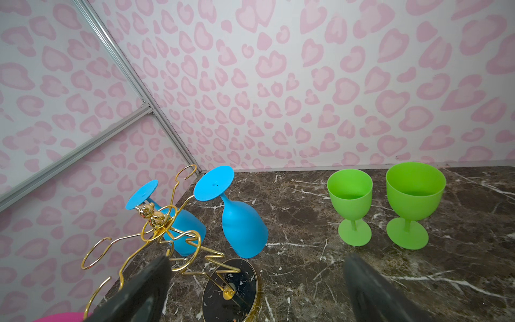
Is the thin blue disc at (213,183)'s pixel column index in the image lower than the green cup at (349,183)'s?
yes
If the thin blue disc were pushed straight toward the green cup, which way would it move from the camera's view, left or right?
right
